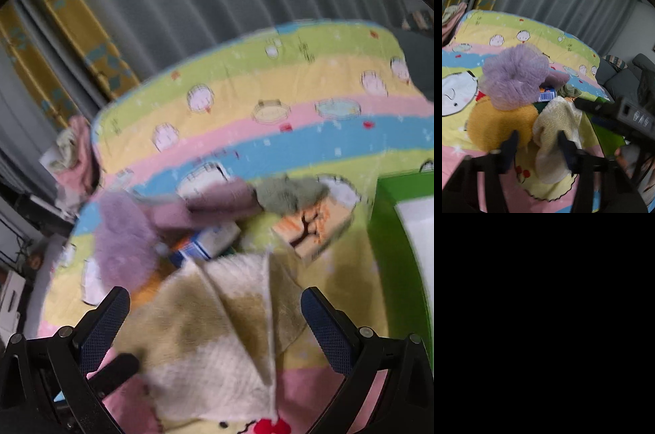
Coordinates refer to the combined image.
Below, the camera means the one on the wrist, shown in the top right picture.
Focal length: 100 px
<question>what is distance between the surface at (x=568, y=181) and the bright striped cartoon sheet at (x=458, y=124)
Answer in centimetres.</question>
<answer>22.7 cm</answer>
<question>Find the distance between the bright striped cartoon sheet at (x=458, y=124) and the camera. Answer in centimetres.</question>
<answer>12.5 cm</answer>
<question>Of the two, the surface at (x=595, y=113) and the surface at (x=527, y=78), which one is farther back?</question>
<answer>the surface at (x=527, y=78)</answer>
<question>Give me the depth of the cream towel at (x=556, y=118). Answer in centimetres.</question>
<answer>13.1 cm</answer>
<question>Distance of the surface at (x=549, y=146) from the lens (centimetres)?</question>
<answer>12.3 cm</answer>
<question>Figure out whether the surface at (x=614, y=71) or the surface at (x=486, y=103) is nearer the camera.</question>
<answer>the surface at (x=486, y=103)</answer>
